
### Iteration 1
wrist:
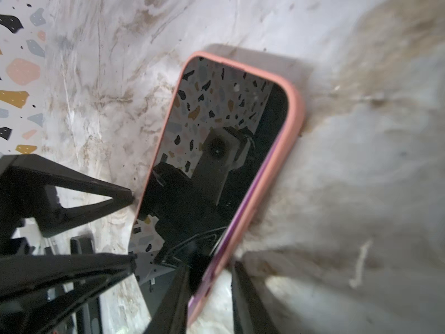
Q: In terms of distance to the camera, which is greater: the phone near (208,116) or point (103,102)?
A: point (103,102)
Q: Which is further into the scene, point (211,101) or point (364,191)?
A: point (211,101)
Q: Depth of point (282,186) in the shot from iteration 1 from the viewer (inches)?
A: roughly 3.3 inches

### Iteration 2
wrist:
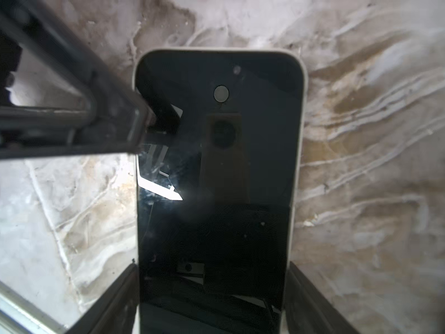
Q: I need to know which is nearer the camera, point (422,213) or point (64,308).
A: point (422,213)

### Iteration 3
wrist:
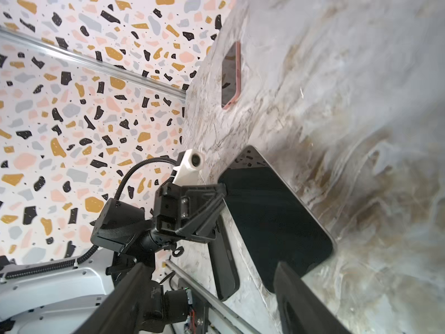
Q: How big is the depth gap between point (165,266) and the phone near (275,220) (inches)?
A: roughly 22.2 inches
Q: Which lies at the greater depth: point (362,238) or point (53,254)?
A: point (53,254)
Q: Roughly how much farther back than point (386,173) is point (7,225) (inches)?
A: roughly 15.4 inches
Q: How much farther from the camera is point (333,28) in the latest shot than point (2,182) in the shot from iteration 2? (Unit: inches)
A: 5.1 inches
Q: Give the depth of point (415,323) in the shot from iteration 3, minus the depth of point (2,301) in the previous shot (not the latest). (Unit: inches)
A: 1.1 inches

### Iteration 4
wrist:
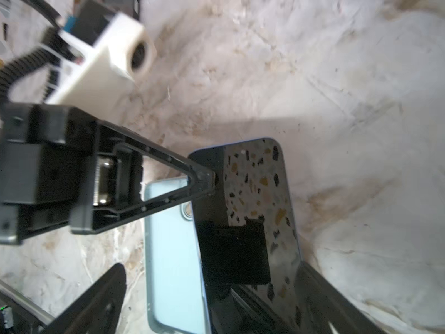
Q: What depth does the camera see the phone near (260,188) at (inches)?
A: roughly 5.4 inches
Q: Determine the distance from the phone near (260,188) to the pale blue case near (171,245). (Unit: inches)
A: roughly 5.0 inches
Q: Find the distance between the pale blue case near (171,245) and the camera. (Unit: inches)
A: roughly 8.0 inches
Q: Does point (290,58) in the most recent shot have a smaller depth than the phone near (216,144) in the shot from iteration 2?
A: no
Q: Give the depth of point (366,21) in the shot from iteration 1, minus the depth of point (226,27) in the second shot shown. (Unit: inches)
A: -1.2 inches
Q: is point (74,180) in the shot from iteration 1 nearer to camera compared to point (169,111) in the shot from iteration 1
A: no
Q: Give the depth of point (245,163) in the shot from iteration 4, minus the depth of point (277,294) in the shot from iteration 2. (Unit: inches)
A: 1.5 inches
